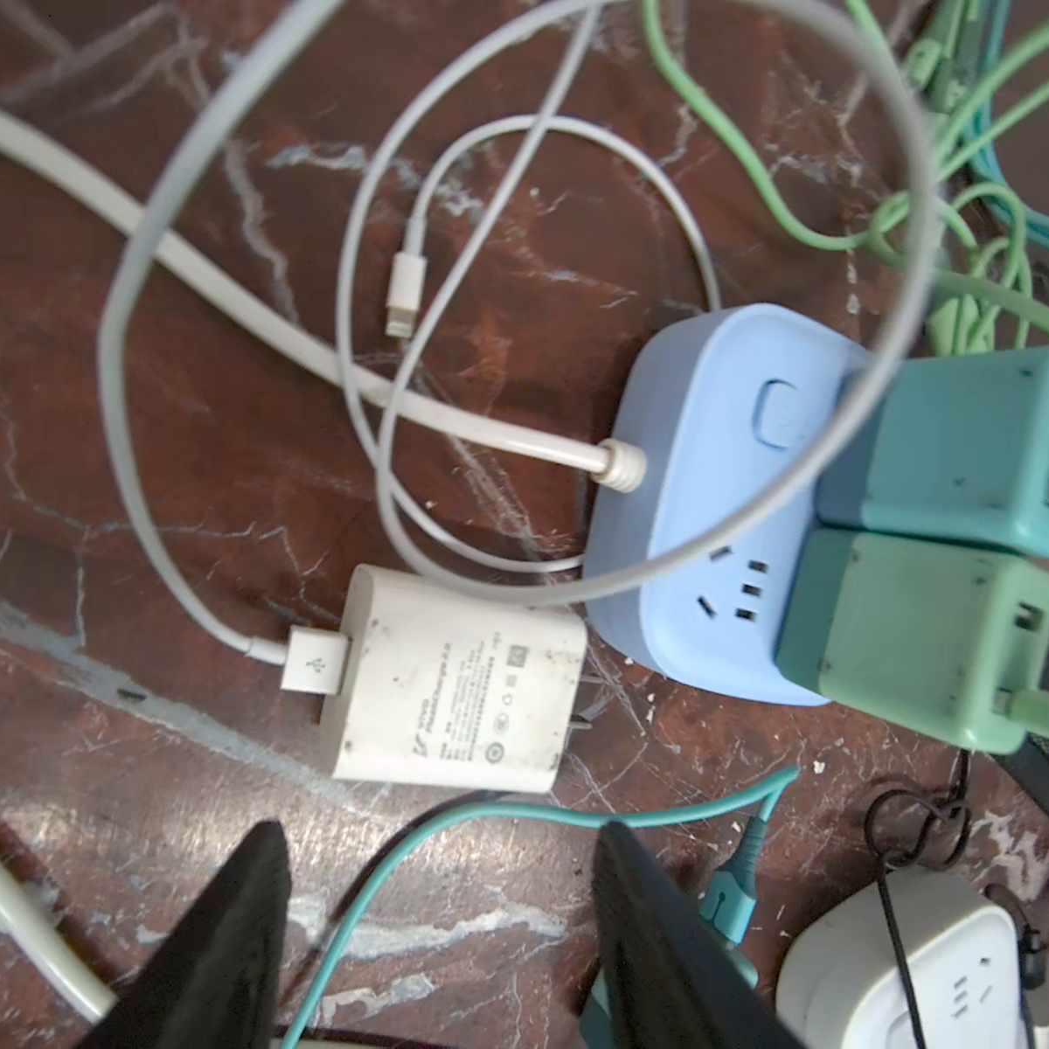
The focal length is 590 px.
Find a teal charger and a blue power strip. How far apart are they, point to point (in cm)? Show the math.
Teal charger: at (984, 427), depth ≈ 13.1 cm
Blue power strip: at (734, 384), depth ≈ 15.1 cm
Offset in the image plane ≈ 4.8 cm
Depth offset = 15.1 − 13.1 = 2.0 cm
Total distance = √(offset in the image plane² + depth offset²) = √(4.8² + 2.0²) = 5.2 cm
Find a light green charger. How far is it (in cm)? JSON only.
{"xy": [914, 635], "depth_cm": 13.6}
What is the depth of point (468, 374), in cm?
16.1
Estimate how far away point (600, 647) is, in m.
0.185
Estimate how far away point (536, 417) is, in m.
0.169
